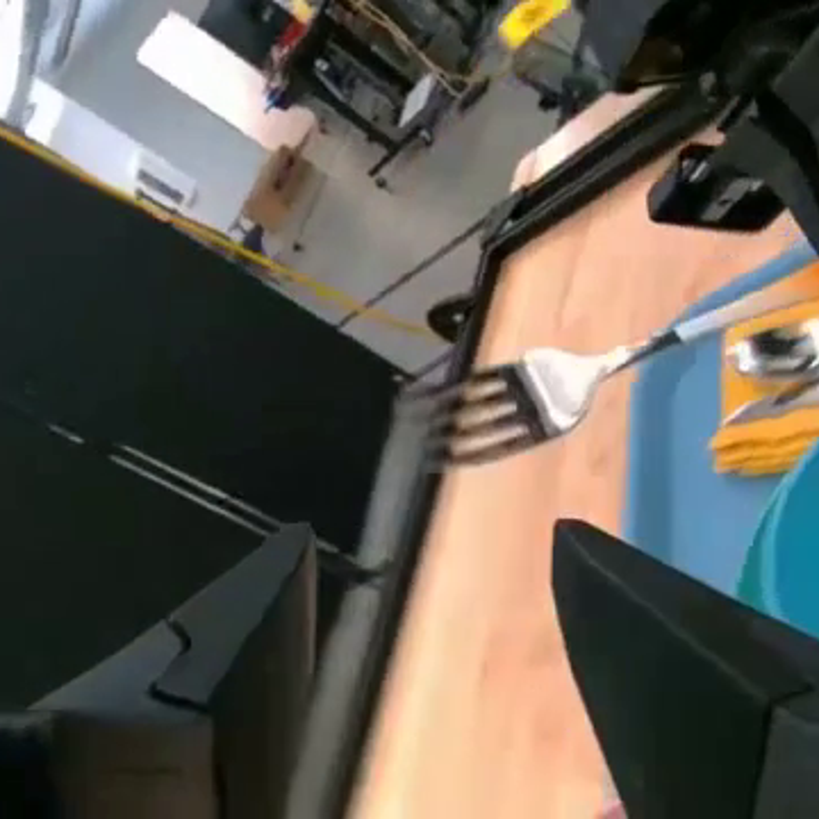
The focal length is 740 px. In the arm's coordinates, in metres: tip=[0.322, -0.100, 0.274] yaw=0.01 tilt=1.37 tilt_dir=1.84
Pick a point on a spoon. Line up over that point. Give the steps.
Spoon: at (797, 344)
Where the gripper would land: right of the image
Offset right in the image ≈ 0.032 m (as if seen from straight overhead; perspective puts the point's pixel left of the landing spot)
Offset up in the image ≈ 0.277 m
Image right, in the arm's axes = (cos(yaw), sin(yaw)) = (cos(0.01), sin(0.01)) = (1.000, 0.010)
Image up, in the arm's axes = (-sin(yaw), cos(yaw)) = (-0.010, 1.000)
Move = offset right × image right + offset up × image up = 0.032 × (1.000, 0.010) + 0.277 × (-0.010, 1.000) = (0.029, 0.277) m
New position = tip + move = (0.322, -0.100) + (0.029, 0.277) = (0.351, 0.177) m
Distance to move = √(0.029² + 0.277²) = 0.279 m
Lined up before the move (within 0.02 m)? 0.279 ≥ 0.02, so no
